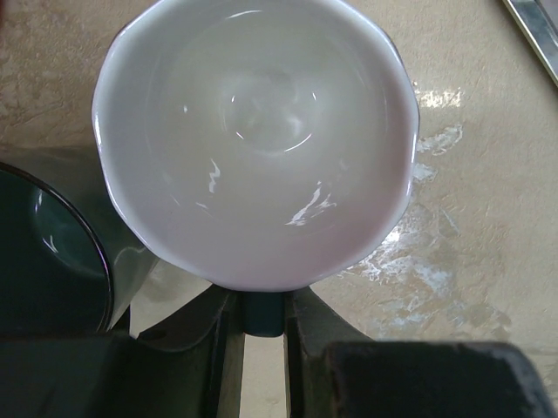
Operator: the mug located at (253, 139) less than 5 inches from the end effector fingertips
True or false?
Robot: true
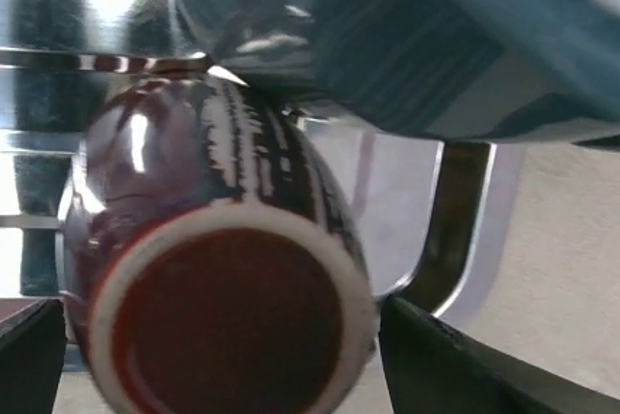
Operator: the inverted blue-grey ceramic cup located at (433, 0) less than 6.7 inches from the end effector fingertips
True or false?
Robot: true
